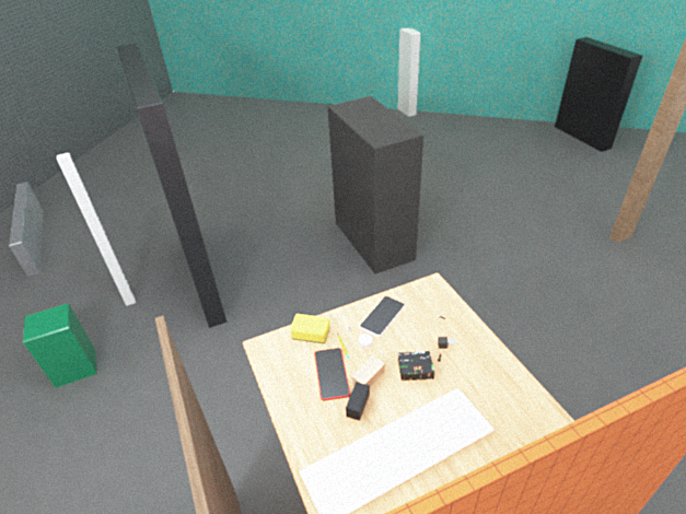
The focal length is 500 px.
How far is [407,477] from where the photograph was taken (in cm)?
106.3

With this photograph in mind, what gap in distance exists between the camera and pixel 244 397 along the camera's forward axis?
2.208 metres

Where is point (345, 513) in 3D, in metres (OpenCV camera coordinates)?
(0.004, 0.528, 1.010)

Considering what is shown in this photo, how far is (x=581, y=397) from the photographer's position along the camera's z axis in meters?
2.139

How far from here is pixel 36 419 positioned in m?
2.164

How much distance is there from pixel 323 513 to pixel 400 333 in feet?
1.755

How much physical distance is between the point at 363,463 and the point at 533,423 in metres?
0.410

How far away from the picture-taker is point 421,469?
1.075m

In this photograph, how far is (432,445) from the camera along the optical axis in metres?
1.114

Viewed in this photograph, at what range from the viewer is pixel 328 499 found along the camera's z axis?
1.034 meters

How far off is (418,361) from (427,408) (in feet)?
0.433

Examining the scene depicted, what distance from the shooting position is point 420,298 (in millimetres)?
1496

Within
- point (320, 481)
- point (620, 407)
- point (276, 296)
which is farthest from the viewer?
point (276, 296)

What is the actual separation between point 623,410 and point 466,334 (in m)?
0.741

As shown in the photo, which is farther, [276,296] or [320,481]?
[276,296]

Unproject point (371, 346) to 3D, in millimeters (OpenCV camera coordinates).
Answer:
(78, 247, 1362)

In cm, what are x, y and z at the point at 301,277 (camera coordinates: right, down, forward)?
(-23.7, 11.9, 281.0)

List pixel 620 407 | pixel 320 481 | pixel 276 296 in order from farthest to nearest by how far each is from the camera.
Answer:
pixel 276 296, pixel 320 481, pixel 620 407

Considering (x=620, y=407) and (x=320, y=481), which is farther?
(x=320, y=481)

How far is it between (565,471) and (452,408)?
0.518 metres

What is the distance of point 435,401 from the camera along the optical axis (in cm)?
120.3

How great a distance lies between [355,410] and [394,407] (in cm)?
10.9
